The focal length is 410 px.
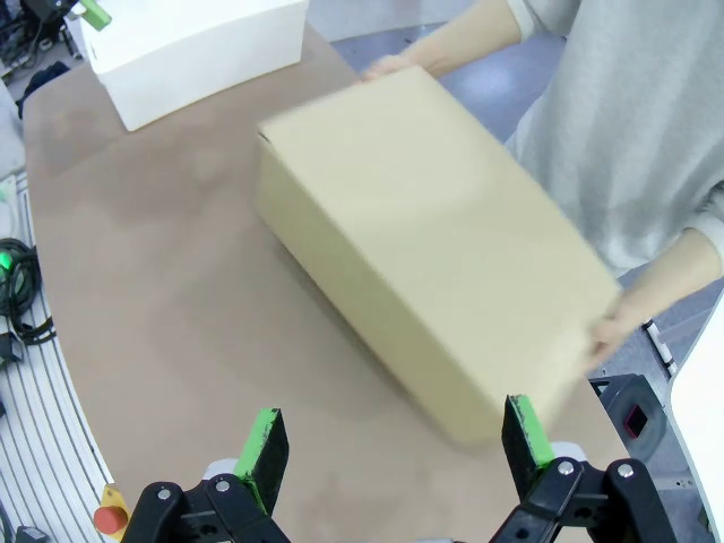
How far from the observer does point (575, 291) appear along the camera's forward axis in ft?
1.266

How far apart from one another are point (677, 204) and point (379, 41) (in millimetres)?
2297

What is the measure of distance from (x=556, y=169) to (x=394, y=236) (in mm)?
360

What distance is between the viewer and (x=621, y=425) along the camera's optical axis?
973 mm

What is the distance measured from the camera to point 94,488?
1.550 feet

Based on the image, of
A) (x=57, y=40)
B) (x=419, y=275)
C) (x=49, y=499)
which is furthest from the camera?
(x=57, y=40)

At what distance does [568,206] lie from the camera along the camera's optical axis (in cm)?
58.4

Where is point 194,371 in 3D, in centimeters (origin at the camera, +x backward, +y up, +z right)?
(-45.1, -10.6, -19.7)

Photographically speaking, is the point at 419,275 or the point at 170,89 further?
the point at 170,89

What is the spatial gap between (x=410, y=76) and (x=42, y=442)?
0.761 meters

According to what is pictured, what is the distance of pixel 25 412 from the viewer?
0.491m

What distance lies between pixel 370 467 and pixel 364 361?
0.126 m

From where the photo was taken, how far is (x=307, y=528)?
40.2 centimetres

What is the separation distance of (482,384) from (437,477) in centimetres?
17.7

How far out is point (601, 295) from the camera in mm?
391

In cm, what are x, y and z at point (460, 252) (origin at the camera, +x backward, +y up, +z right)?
(-37.2, 2.7, 9.3)

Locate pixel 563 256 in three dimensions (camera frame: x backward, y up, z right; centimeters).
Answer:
(-39.6, 2.7, 21.4)

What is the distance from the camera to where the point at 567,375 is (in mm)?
357

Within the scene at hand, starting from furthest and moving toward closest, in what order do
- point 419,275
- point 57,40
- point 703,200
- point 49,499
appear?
1. point 57,40
2. point 49,499
3. point 703,200
4. point 419,275

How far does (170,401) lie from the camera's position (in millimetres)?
435

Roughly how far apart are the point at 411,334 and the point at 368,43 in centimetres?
237.7

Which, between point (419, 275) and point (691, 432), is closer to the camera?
point (419, 275)
